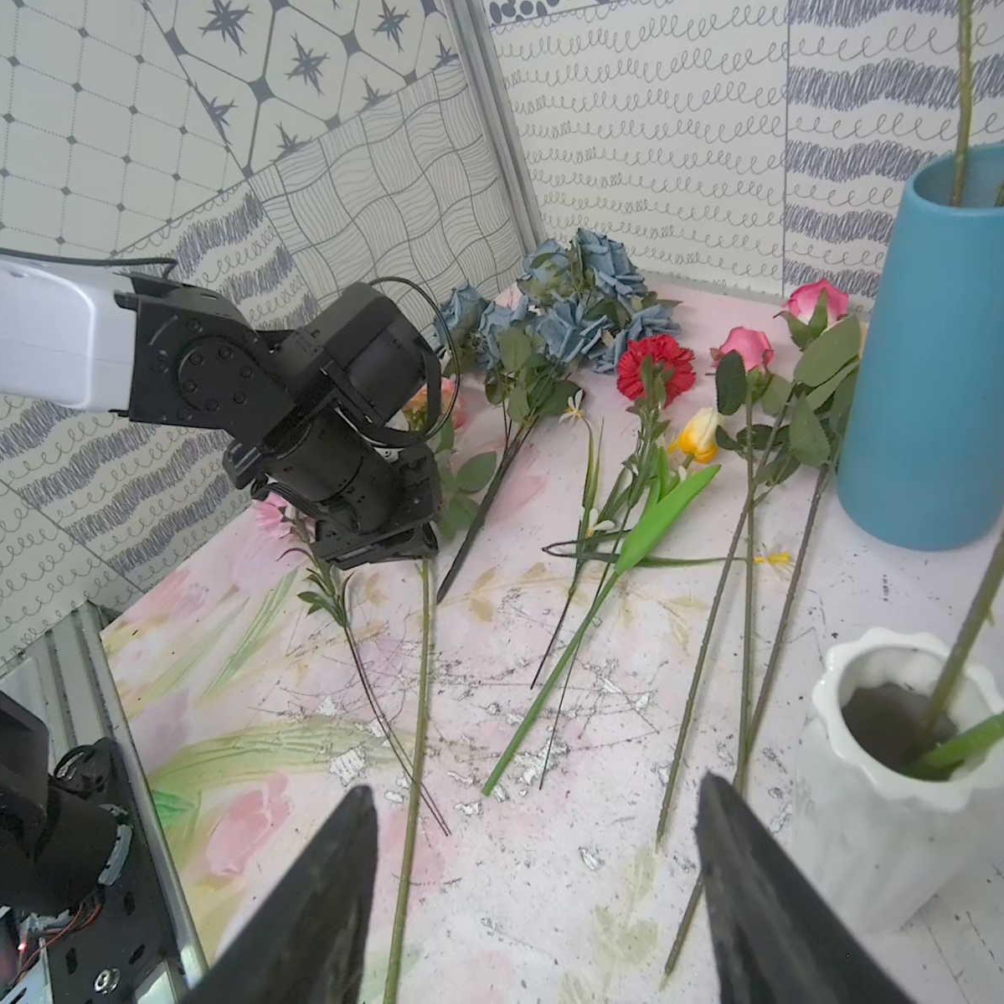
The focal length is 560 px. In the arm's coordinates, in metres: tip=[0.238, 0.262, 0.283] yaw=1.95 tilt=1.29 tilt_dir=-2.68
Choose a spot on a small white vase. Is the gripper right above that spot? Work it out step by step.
Small white vase: pixel (899, 783)
Where the gripper would land: below the picture
Error right in the picture ≈ 0.082 m
Error up in the picture ≈ 0.028 m
Picture right, in the arm's axes = (cos(yaw), sin(yaw)) = (cos(1.95), sin(1.95)) = (-0.370, 0.929)
Picture up, in the arm's axes = (-sin(yaw), cos(yaw)) = (-0.929, -0.370)
Move = error right * picture right + error up * picture up = 0.082 * (-0.370, 0.929) + 0.028 * (-0.929, -0.370) = (-0.056, 0.066) m
New position = tip + move = (0.238, 0.262) + (-0.056, 0.066) = (0.182, 0.328) m
Distance to move = sqrt((-0.056)^2 + 0.066^2) = 0.087 m
Lined up (within 0.02 m)? 0.087 >= 0.02, so no
